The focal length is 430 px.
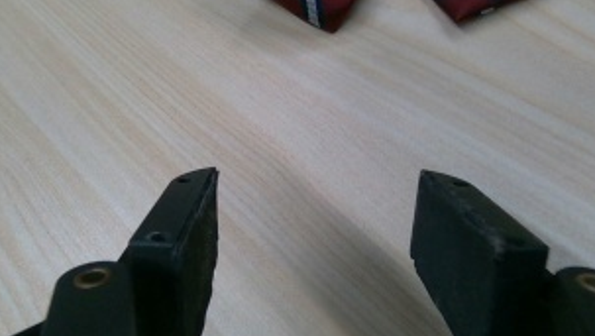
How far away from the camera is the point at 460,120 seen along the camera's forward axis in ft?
0.473

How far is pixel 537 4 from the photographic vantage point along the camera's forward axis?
0.154 m

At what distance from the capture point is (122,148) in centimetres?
16.2

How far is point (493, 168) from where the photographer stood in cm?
13.7

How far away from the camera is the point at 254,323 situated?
5.23 inches

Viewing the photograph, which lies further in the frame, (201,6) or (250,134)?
(201,6)

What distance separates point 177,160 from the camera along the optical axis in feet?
0.512

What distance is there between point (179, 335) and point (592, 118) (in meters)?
0.137

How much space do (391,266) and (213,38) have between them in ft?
0.366

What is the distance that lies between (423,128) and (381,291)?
0.055 meters

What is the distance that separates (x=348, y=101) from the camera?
153mm

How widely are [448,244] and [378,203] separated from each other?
0.056 m

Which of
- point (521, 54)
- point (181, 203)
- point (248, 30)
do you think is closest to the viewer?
point (181, 203)

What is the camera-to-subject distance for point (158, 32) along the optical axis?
178mm

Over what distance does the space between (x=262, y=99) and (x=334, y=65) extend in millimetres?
29

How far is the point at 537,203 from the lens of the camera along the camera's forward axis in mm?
132

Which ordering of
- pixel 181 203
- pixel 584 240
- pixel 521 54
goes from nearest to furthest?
pixel 181 203
pixel 584 240
pixel 521 54

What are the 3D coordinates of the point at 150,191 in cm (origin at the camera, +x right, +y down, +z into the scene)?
(-5.4, 0.9, 15.3)

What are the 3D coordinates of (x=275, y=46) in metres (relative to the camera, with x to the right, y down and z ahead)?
(-0.009, -0.047, 0.166)

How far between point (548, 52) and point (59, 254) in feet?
0.606

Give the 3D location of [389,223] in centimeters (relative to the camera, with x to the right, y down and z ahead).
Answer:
(2.9, 1.7, 13.7)

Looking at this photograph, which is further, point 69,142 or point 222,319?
point 69,142

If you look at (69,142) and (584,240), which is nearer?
(584,240)
